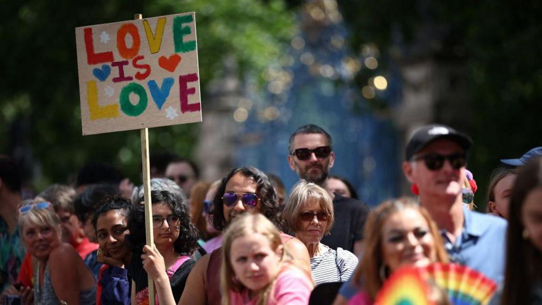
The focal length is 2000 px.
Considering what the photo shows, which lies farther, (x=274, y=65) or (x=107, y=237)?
(x=274, y=65)

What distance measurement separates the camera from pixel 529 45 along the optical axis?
2339 cm

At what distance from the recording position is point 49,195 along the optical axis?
16.3m

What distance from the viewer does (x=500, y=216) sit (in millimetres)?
12633

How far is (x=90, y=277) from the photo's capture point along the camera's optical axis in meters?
13.6

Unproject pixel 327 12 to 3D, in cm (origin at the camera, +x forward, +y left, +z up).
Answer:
(3572, -101, 250)

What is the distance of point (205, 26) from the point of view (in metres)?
38.3

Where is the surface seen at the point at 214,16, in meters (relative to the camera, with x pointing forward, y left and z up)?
(38.75, 1.10, 2.62)

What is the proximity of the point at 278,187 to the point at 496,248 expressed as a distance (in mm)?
8038

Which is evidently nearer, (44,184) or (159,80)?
(159,80)

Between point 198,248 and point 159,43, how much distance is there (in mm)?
1294

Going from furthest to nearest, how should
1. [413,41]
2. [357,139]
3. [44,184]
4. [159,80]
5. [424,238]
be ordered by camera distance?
1. [44,184]
2. [357,139]
3. [413,41]
4. [159,80]
5. [424,238]

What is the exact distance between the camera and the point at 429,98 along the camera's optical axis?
99.8 ft

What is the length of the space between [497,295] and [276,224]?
12.7ft

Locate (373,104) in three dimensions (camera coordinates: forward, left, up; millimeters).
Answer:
(33250, -1702, 804)

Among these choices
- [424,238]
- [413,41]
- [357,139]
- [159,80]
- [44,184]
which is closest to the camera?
[424,238]

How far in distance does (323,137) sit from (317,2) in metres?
21.1

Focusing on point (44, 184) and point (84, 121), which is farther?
point (44, 184)

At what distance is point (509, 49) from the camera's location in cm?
2405

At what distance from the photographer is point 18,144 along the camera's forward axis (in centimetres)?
4694

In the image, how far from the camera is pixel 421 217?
27.9 ft

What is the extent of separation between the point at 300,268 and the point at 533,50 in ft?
45.4

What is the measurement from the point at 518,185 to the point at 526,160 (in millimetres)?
3684
